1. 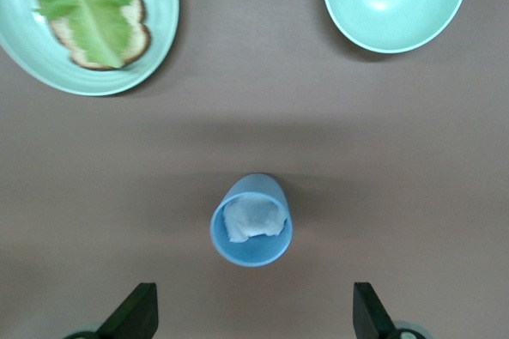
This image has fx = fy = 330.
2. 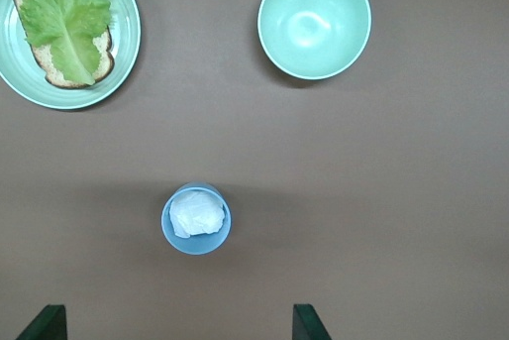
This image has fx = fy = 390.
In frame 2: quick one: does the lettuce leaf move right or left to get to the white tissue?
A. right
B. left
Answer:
A. right
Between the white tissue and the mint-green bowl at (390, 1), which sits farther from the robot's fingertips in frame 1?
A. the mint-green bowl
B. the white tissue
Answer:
A. the mint-green bowl
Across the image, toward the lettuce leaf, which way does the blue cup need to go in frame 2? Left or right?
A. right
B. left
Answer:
B. left
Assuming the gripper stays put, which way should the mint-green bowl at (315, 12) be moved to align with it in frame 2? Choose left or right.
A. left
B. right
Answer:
A. left
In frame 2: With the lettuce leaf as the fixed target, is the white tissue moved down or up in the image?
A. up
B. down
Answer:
A. up
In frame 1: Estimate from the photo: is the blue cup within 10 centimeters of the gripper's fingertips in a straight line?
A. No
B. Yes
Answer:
A. No
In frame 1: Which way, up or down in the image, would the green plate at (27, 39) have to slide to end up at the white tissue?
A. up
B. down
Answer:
B. down
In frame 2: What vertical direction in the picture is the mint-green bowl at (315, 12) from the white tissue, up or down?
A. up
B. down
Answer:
A. up
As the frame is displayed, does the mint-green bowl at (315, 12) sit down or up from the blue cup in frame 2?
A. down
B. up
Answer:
B. up
